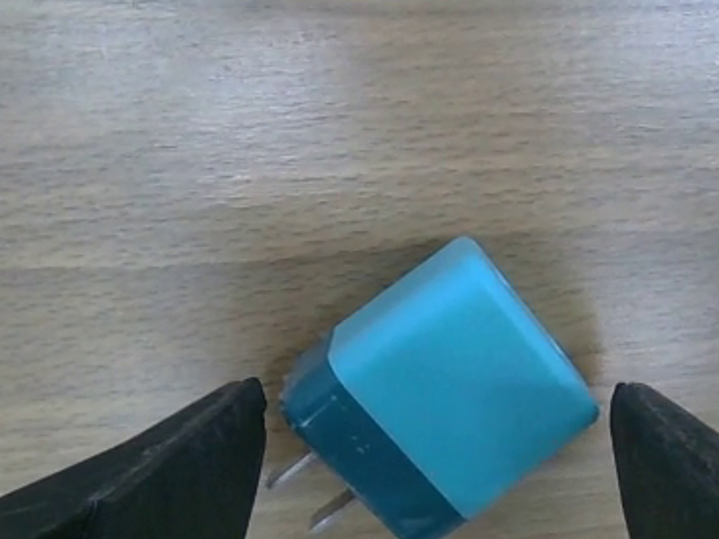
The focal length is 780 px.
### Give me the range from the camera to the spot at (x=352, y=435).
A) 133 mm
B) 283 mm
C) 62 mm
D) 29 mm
A) 133 mm

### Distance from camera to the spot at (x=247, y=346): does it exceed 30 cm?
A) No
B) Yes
A) No

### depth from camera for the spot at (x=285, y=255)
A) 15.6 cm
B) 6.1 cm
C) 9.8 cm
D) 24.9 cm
A) 15.6 cm

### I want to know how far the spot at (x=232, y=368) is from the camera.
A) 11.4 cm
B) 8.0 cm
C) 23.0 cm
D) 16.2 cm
D) 16.2 cm

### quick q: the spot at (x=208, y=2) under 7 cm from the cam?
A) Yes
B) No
B) No

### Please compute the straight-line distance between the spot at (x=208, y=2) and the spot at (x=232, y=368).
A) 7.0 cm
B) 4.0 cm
A) 7.0 cm

